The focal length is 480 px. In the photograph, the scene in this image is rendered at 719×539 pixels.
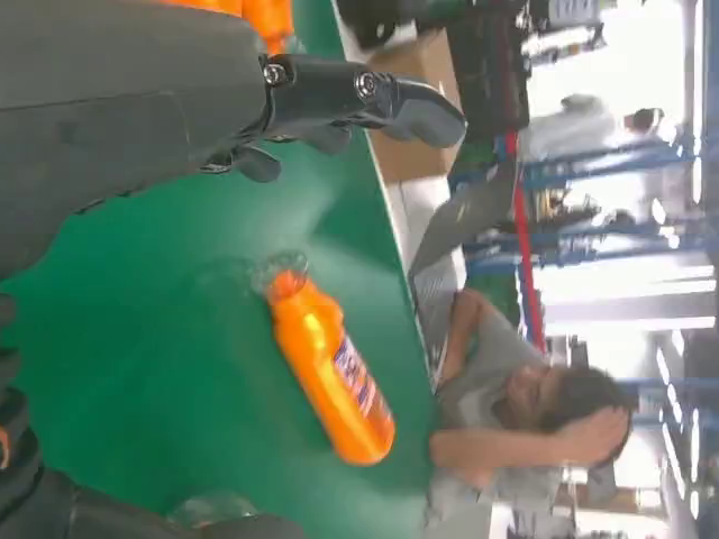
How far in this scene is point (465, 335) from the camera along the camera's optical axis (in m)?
1.118

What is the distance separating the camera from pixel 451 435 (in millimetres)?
903

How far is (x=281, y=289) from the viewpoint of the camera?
1.584 feet

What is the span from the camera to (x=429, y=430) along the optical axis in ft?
3.049

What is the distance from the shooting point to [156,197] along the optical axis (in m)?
0.396

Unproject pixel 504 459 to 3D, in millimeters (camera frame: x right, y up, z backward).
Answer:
(262, -343, -863)

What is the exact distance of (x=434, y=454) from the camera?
89.9 cm

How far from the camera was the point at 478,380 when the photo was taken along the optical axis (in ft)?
3.292

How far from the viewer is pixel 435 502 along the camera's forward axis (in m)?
0.889

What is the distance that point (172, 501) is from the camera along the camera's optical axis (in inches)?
14.67
